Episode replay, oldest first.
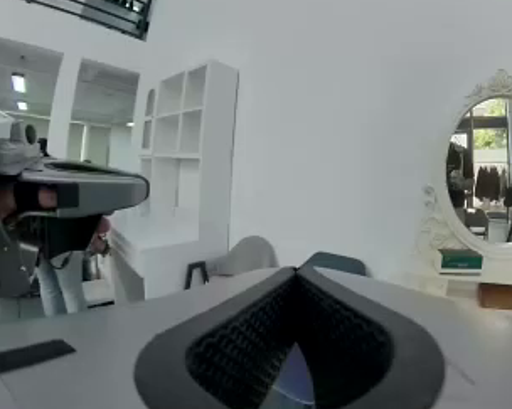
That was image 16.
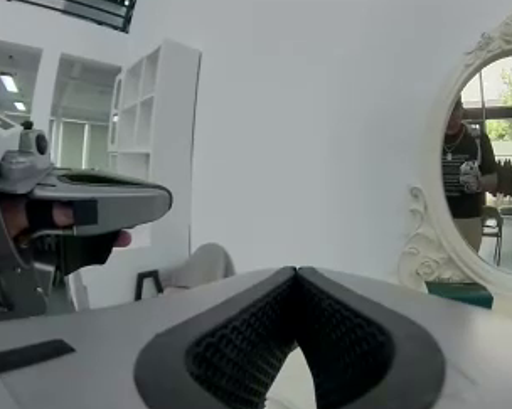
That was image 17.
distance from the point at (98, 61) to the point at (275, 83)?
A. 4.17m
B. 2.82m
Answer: B. 2.82m
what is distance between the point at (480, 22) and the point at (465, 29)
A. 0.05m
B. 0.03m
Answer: A. 0.05m
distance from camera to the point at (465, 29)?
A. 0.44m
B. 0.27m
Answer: A. 0.44m
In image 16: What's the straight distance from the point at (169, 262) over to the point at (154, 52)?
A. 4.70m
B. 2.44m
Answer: B. 2.44m
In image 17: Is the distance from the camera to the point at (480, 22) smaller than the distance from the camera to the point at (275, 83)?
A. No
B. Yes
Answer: B. Yes
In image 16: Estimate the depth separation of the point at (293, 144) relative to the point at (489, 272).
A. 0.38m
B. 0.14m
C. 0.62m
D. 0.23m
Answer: C. 0.62m
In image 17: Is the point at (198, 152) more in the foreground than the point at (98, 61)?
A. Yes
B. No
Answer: A. Yes
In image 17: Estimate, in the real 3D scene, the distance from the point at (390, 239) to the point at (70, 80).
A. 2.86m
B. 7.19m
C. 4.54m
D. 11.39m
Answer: C. 4.54m
